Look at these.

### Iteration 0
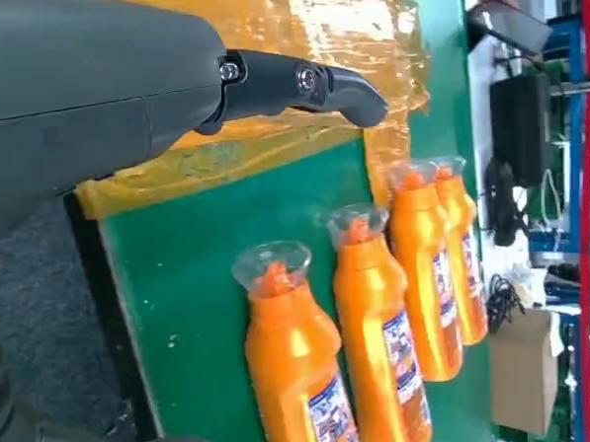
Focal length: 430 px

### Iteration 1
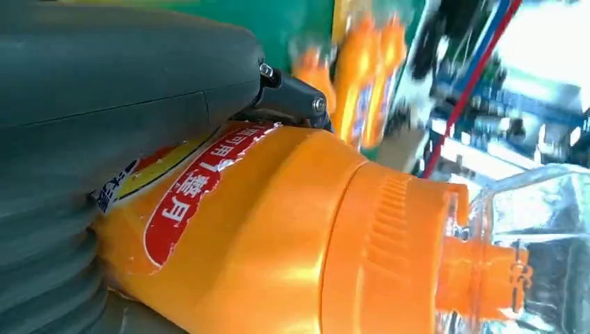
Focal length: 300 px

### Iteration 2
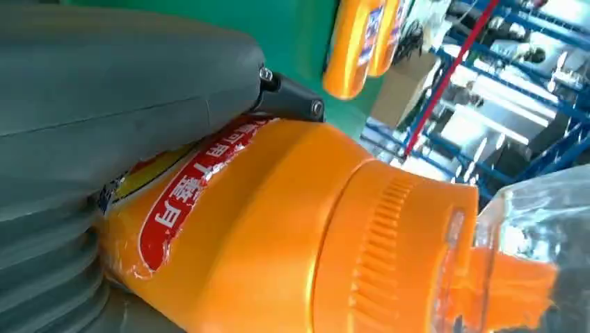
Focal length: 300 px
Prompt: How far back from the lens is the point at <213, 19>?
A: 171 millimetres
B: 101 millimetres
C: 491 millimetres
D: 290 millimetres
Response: D

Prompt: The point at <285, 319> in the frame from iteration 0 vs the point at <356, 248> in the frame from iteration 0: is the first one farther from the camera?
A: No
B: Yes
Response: A

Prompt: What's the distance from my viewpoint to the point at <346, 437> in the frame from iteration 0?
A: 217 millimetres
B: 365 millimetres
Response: B

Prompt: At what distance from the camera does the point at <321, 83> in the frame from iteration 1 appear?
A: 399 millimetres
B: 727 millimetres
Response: A

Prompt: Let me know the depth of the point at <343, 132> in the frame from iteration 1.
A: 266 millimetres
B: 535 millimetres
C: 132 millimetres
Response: B

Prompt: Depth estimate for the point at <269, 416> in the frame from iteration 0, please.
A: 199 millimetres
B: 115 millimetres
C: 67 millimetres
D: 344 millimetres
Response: D

